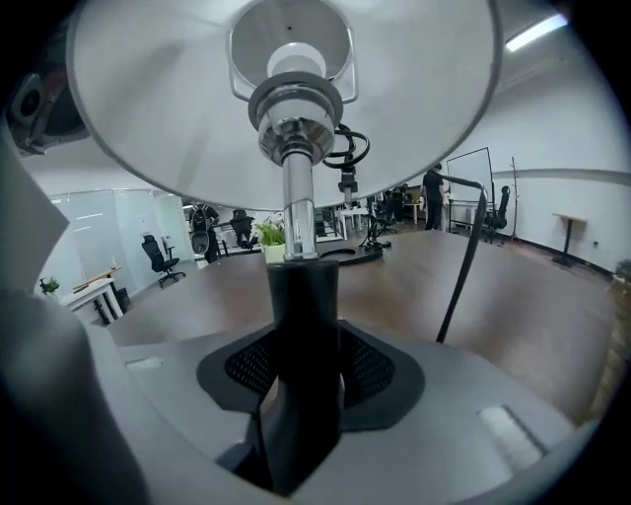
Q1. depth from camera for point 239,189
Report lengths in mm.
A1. 144 mm

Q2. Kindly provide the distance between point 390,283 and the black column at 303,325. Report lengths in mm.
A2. 264 mm

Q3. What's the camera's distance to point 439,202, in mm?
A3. 2589 mm

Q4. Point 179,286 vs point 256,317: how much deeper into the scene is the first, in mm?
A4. 171 mm

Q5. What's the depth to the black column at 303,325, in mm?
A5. 77 mm

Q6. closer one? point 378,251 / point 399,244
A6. Point 378,251

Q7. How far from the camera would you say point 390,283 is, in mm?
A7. 282 mm

